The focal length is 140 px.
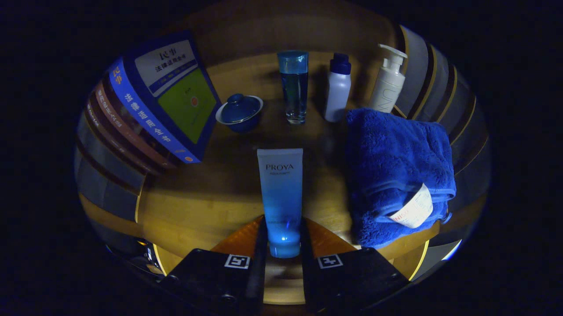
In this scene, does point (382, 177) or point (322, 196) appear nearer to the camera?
point (382, 177)

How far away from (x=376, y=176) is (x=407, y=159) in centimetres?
4.0

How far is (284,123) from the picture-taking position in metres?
0.231

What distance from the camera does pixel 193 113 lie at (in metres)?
0.197

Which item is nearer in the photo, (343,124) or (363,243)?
(363,243)

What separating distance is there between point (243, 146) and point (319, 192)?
13.5cm

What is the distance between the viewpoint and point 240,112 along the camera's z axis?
0.197 metres

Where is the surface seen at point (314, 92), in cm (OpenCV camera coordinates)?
(6.0, -16.3, 24.9)

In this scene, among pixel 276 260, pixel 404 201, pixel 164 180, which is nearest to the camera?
pixel 404 201

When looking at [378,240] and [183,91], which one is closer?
[378,240]

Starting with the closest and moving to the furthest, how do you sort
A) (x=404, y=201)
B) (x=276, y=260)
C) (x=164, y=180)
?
(x=404, y=201) → (x=276, y=260) → (x=164, y=180)

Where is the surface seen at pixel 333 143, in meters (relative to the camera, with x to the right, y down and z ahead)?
(0.072, -0.034, 0.201)

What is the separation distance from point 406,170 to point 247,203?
177 mm

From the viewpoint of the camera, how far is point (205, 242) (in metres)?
0.143

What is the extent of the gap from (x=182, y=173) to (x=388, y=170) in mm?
275

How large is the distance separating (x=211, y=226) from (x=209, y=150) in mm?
141

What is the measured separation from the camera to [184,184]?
0.616 ft

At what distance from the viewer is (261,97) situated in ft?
0.882

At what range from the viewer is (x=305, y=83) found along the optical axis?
0.503 feet

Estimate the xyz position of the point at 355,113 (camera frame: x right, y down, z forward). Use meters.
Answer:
(0.074, -0.060, 0.129)

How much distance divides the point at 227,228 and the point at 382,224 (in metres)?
0.171

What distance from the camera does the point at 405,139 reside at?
0.327ft

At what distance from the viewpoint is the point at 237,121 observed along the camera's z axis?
0.653 ft
